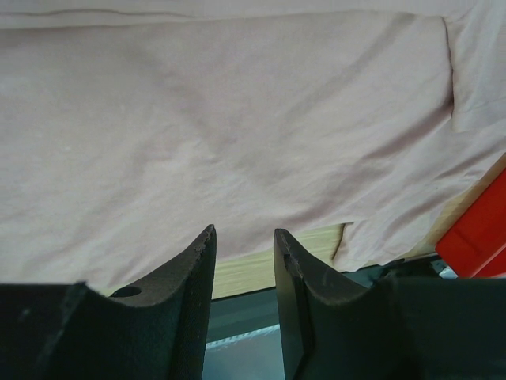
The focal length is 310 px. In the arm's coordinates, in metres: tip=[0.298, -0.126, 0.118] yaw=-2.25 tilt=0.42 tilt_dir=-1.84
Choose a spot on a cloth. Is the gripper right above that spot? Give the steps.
Cloth: at (320, 116)
Going straight down, the gripper lands at: (191, 129)
Error right in the image ≈ 0.108 m
Error up in the image ≈ -0.010 m, ignoring height (the point only appears above the landing spot because of the viewpoint)
Image right, in the arm's axes = (cos(yaw), sin(yaw)) = (cos(-2.25), sin(-2.25)) = (-0.628, -0.778)
Image up, in the arm's axes = (-sin(yaw), cos(yaw)) = (0.778, -0.628)
Move = error right · image right + error up · image up = 0.108 · (-0.628, -0.778) + (-0.010) · (0.778, -0.628) = (-0.076, -0.078) m
Target = tip + move = (0.298, -0.126) + (-0.076, -0.078) = (0.222, -0.204) m
Length of the move = √((-0.076)² + (-0.078)²) = 0.109 m
Lined up (within 0.02 m)? 0.109 ≥ 0.02, so no
